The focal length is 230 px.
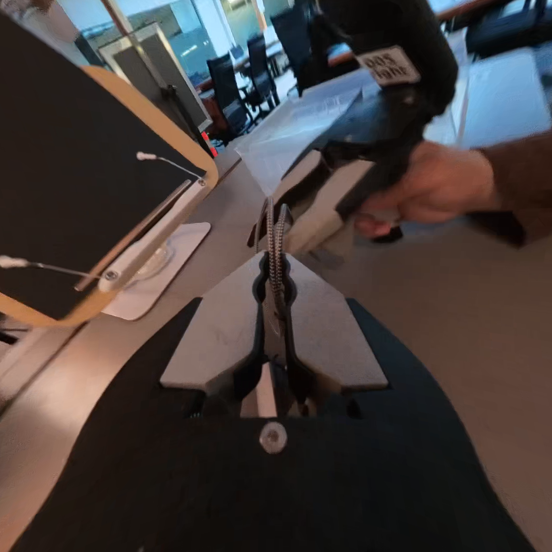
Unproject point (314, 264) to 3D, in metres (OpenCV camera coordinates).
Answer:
(0.047, -0.014, 0.282)

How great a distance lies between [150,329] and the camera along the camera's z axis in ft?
1.069

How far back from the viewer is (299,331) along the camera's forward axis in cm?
8.0

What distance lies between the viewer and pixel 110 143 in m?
0.320

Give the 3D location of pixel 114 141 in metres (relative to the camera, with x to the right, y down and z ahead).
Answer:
(-0.225, -0.188, 0.324)

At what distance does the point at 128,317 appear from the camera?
0.357 meters

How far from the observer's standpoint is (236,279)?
106mm

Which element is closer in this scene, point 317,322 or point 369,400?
point 369,400

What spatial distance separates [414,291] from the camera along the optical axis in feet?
0.693

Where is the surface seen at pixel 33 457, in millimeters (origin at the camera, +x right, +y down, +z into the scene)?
(-272, 204, 260)

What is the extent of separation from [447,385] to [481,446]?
34 millimetres

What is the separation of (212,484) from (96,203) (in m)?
0.350

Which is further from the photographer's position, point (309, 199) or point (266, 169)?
point (266, 169)

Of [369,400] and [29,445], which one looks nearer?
[369,400]

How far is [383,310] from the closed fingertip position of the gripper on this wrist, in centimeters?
12.4

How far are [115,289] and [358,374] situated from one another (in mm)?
300

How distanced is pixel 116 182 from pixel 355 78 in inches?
16.61

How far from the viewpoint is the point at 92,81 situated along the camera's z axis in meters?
0.332

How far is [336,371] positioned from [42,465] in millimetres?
368

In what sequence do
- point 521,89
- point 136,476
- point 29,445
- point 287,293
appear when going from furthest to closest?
point 521,89 > point 29,445 > point 287,293 > point 136,476

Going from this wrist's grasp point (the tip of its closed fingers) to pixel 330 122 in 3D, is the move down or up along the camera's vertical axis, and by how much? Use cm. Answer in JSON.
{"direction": "up", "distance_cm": 29.2}

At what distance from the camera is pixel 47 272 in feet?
0.813

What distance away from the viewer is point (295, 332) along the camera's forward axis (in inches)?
3.14

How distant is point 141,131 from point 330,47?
188.8 centimetres

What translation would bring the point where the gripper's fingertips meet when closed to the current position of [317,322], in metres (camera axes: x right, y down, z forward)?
(0.015, 0.032, -0.069)

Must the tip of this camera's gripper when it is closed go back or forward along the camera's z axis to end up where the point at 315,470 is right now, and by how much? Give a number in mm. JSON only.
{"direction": "back", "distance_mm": 107}

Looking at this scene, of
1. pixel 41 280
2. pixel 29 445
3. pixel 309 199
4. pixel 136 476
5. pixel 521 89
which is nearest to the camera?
pixel 136 476
